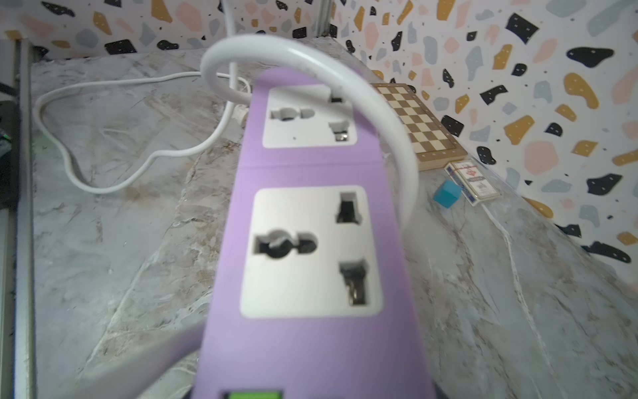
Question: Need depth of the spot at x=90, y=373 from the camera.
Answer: 20 cm

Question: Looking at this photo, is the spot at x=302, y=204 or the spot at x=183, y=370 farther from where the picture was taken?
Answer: the spot at x=183, y=370

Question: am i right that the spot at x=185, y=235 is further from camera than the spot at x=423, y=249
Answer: no

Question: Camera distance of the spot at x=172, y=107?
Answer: 41 cm

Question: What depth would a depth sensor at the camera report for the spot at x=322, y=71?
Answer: 7 cm

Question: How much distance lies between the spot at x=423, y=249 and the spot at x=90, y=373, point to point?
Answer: 40 cm

